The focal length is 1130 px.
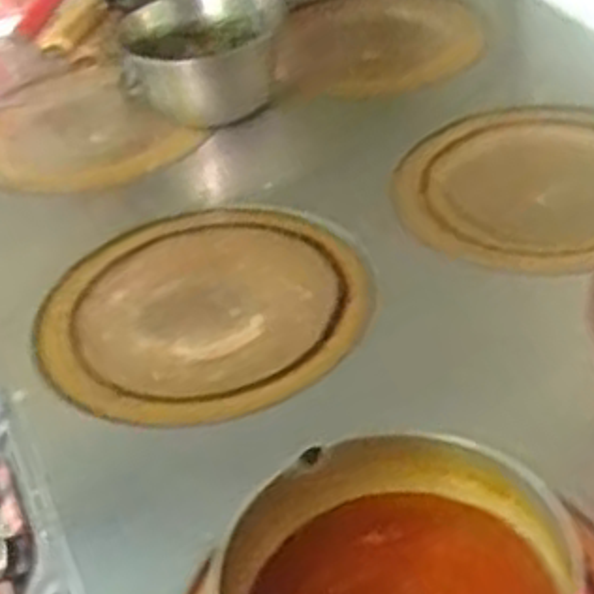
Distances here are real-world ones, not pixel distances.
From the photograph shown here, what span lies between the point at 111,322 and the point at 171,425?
4.96 inches

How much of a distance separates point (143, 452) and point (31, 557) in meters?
0.11

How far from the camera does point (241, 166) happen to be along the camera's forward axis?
1205mm

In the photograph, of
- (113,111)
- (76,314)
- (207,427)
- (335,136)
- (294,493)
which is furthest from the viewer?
(113,111)

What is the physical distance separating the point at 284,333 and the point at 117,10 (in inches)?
23.49

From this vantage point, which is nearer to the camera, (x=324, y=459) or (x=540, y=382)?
(x=324, y=459)

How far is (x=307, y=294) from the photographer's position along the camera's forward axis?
988 mm

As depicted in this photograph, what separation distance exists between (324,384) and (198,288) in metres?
0.17

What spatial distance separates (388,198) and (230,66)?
0.708 ft

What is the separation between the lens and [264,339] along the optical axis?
94.0 cm

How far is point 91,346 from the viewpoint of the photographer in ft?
3.15

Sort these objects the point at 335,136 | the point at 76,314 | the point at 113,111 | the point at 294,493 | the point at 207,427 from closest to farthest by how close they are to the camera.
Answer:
the point at 294,493 < the point at 207,427 < the point at 76,314 < the point at 335,136 < the point at 113,111

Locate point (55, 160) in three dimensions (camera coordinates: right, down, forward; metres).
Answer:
(-0.286, -0.162, 1.350)

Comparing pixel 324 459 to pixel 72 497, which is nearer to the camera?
pixel 324 459

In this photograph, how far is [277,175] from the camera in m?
1.17

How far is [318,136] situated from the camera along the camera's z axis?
1177 mm

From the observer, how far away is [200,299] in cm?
99.3

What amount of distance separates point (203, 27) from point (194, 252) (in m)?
0.36

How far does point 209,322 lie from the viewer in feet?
3.17

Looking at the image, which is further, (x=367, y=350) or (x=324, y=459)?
(x=367, y=350)

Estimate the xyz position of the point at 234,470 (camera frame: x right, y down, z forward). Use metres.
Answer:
(-0.049, 0.138, 0.914)

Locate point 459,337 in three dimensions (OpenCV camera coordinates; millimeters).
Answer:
(130, 32, 900)

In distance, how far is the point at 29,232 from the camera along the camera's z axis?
1.28m
